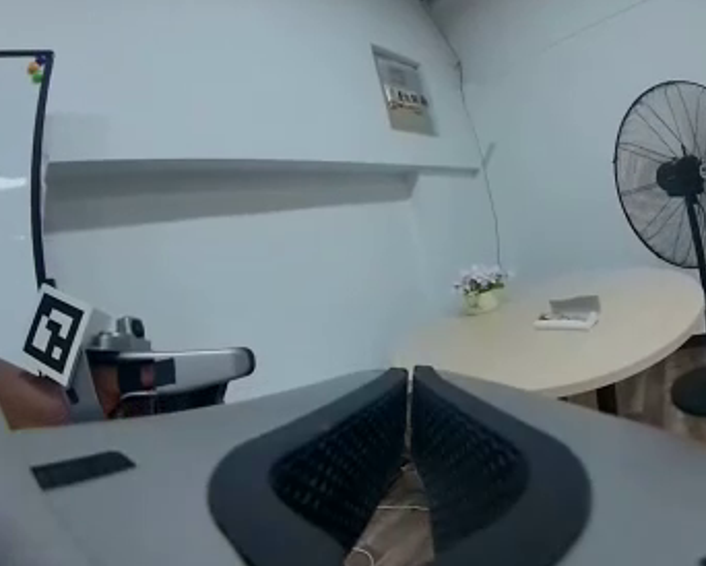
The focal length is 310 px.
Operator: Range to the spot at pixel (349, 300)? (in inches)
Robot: 55.7 inches
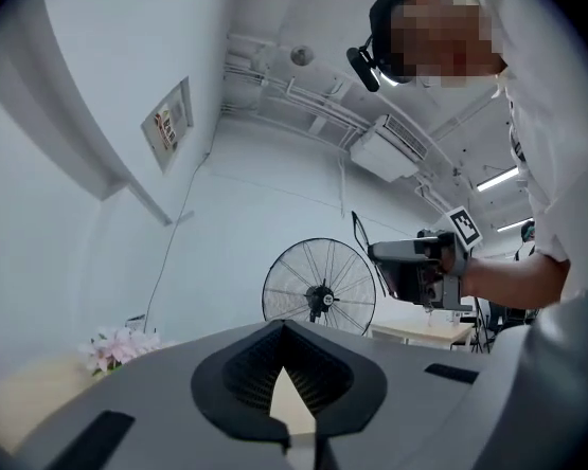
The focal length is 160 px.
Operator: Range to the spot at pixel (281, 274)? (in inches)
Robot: 37.5 inches
